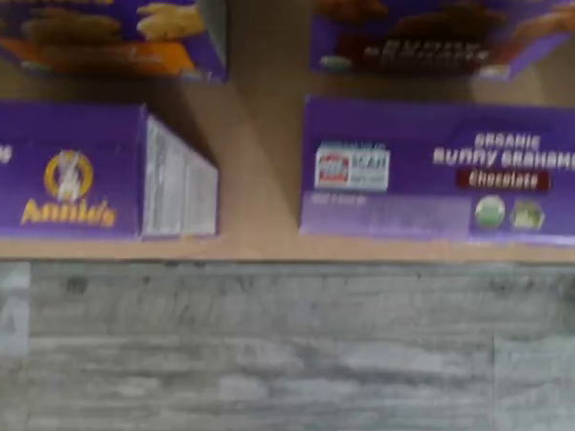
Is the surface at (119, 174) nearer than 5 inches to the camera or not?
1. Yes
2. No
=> 2
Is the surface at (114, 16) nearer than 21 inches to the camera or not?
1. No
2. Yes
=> 2
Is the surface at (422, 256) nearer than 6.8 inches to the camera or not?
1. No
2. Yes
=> 1
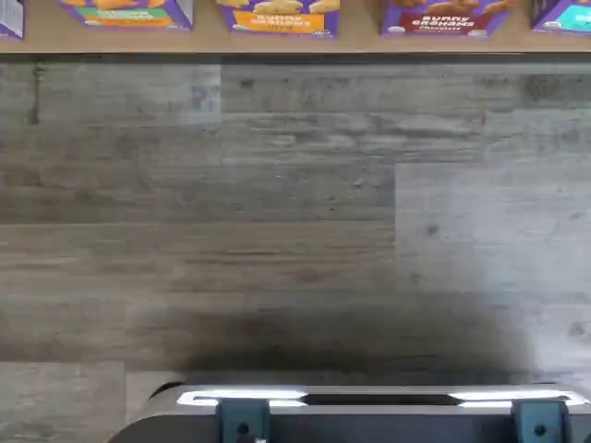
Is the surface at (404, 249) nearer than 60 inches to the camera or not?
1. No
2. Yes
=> 2
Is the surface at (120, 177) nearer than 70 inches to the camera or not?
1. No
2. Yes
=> 2
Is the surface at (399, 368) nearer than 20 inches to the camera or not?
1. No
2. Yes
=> 1
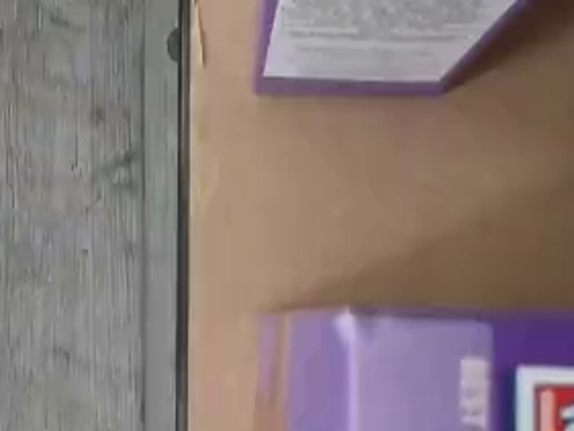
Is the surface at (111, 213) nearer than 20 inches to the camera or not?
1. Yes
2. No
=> 1
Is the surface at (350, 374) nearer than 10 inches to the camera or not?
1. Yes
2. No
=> 1
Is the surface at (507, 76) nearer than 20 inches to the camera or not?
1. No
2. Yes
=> 2
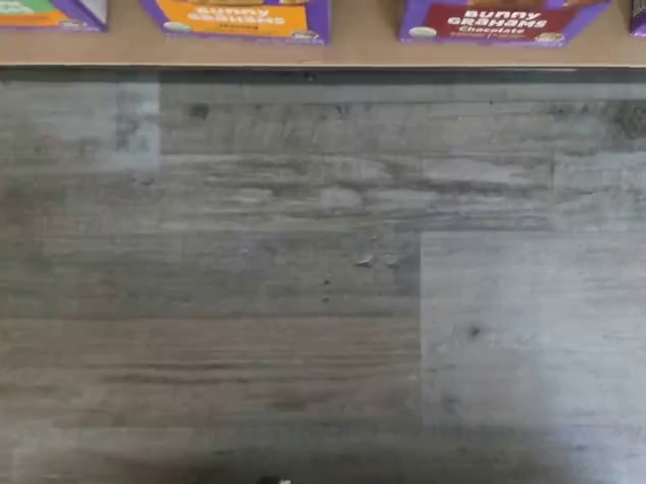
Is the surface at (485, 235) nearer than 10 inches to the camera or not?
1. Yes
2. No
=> 2
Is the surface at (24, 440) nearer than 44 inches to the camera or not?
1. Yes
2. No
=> 1
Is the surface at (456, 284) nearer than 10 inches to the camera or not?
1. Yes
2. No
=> 2
